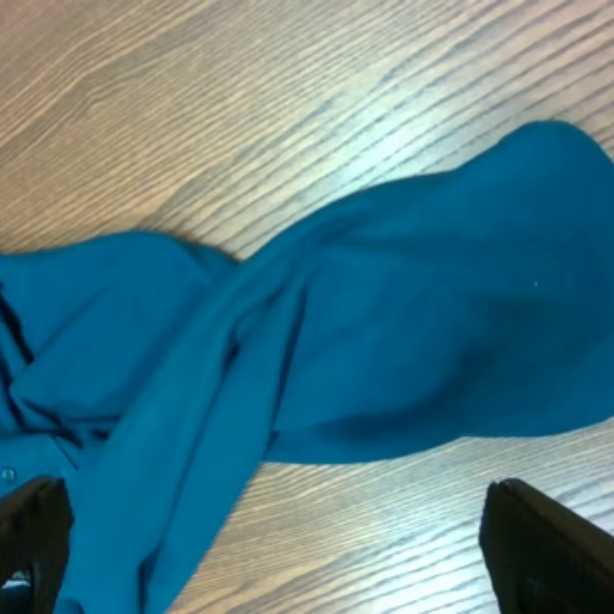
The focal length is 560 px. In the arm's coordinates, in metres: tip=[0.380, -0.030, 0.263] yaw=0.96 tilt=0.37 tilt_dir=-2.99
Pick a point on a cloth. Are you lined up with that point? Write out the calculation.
Cloth: pixel (474, 306)
Going straight down, the gripper lands at: (384, 299)
Gap right in the image ≈ 0.052 m
Gap up in the image ≈ -0.001 m
Image right, in the arm's axes = (cos(yaw), sin(yaw)) = (cos(0.96), sin(0.96)) = (0.574, 0.819)
Image up, in the arm's axes = (-sin(yaw), cos(yaw)) = (-0.819, 0.574)
Move = gap right × image right + gap up × image up = 0.052 × (0.574, 0.819) + (-0.001) × (-0.819, 0.574) = (0.031, 0.042) m
Goal = tip + move = (0.380, -0.030) + (0.031, 0.042) = (0.411, 0.012) m
Length of the move = √(0.031² + 0.042²) = 0.052 m
Lined up (within 0.02 m)? 0.052 ≥ 0.02, so no
